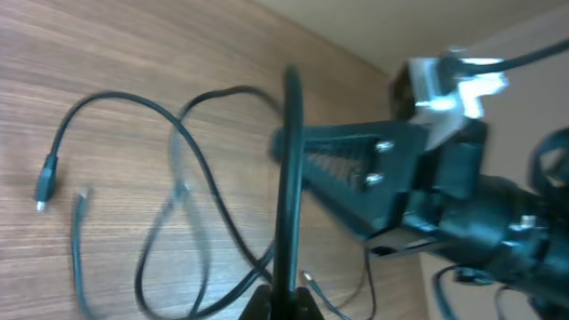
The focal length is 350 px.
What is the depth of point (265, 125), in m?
0.562
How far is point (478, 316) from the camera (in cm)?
75.5
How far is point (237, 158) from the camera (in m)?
0.508
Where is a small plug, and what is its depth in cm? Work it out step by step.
Position in the image: (48, 175)
Opposite edges: (40, 210), (52, 155)
Size in pixels = √((52 − 40)² + (210 − 155)²) = 56 px
Real size ≈ 5.4 cm
Depth = focal length × real size ÷ size in pixels = 350 × 5.4 ÷ 56 = 33.8 cm
